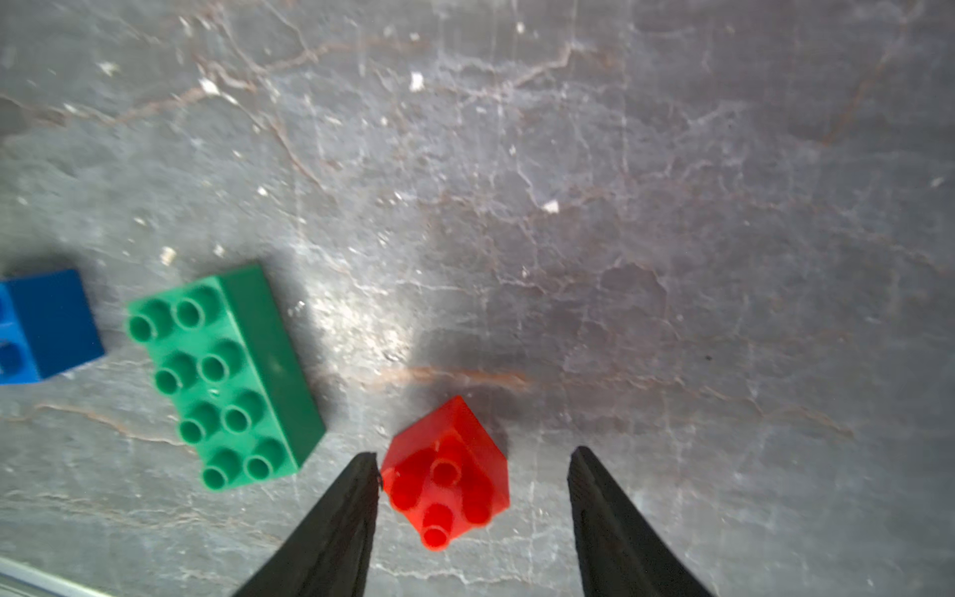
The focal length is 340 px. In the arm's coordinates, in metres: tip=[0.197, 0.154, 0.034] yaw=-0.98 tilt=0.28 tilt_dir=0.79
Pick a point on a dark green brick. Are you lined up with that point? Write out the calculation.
Dark green brick: pixel (227, 377)
Going straight down, the gripper lands at: (474, 462)
Offset right in the picture ~ -0.073 m
Offset up in the picture ~ 0.026 m
Picture right, in the arm's axes = (cos(yaw), sin(yaw)) = (cos(-0.98), sin(-0.98)) = (0.557, -0.830)
Picture up, in the arm's axes = (-sin(yaw), cos(yaw)) = (0.830, 0.557)
Move = offset right * picture right + offset up * picture up = -0.073 * (0.557, -0.830) + 0.026 * (0.830, 0.557) = (-0.019, 0.075) m
Target = tip + move = (0.197, 0.154) + (-0.019, 0.075) = (0.178, 0.229) m
Distance to move = sqrt((-0.019)**2 + 0.075**2) = 0.077 m
Lined up (within 0.02 m)? 0.077 >= 0.02, so no
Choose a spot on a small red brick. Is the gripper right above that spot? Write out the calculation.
Small red brick: pixel (447, 475)
Going straight down, the gripper lands at: (474, 462)
Offset right in the picture ~ -0.008 m
Offset up in the picture ~ -0.003 m
Picture right, in the arm's axes = (cos(yaw), sin(yaw)) = (cos(-0.98), sin(-0.98)) = (0.557, -0.830)
Picture up, in the arm's axes = (-sin(yaw), cos(yaw)) = (0.830, 0.557)
Move = offset right * picture right + offset up * picture up = -0.008 * (0.557, -0.830) + (-0.003) * (0.830, 0.557) = (-0.007, 0.005) m
Target = tip + move = (0.197, 0.154) + (-0.007, 0.005) = (0.190, 0.159) m
Distance to move = sqrt((-0.007)**2 + 0.005**2) = 0.009 m
Lined up (within 0.02 m)? 0.009 < 0.02, so yes
